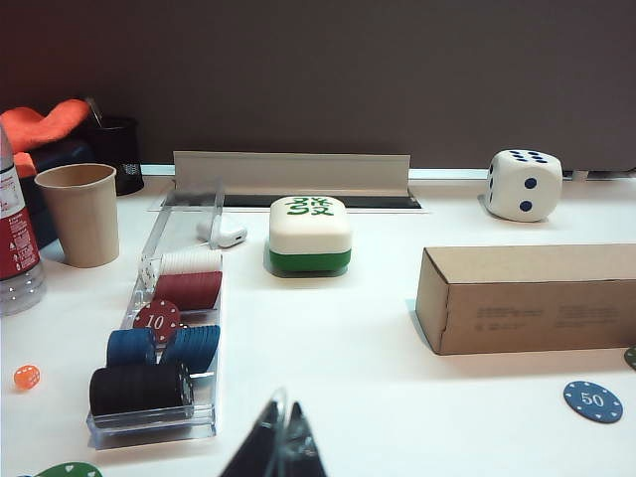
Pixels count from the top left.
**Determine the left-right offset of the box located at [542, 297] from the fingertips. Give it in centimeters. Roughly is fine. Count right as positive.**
18

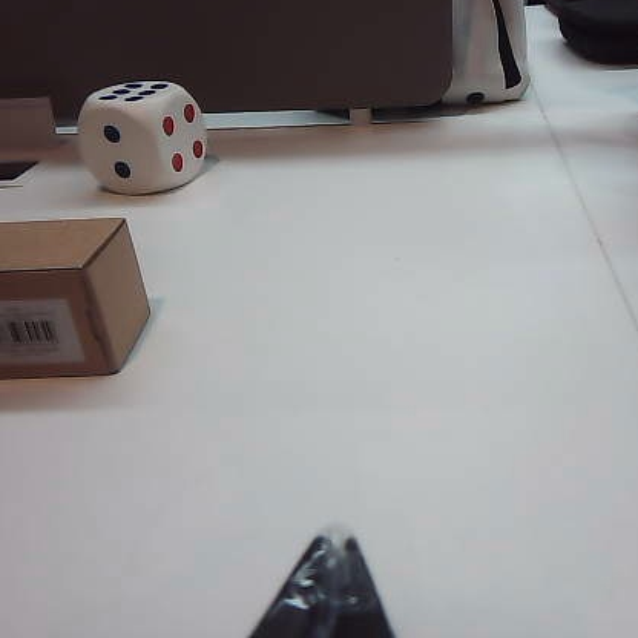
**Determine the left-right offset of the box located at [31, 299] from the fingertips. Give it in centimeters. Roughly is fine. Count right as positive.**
-19

